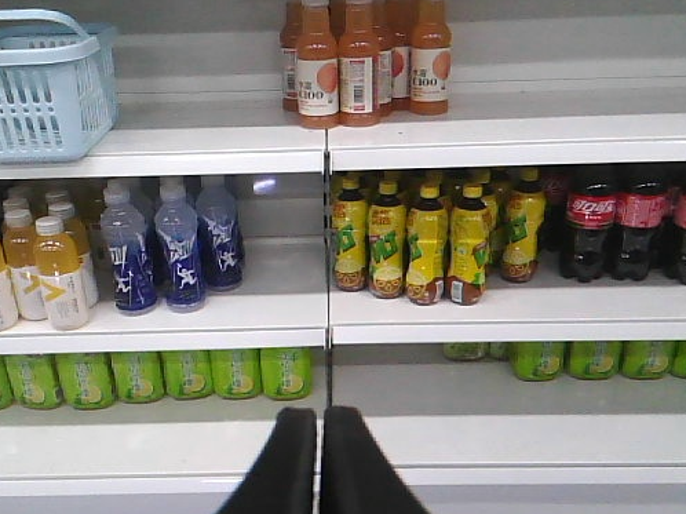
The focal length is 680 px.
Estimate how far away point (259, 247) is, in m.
1.398
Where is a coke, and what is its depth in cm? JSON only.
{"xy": [591, 197], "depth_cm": 115.1}
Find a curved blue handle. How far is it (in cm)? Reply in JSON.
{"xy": [32, 13], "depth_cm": 84.8}
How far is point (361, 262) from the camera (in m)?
1.197
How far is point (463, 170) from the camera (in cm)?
112.2
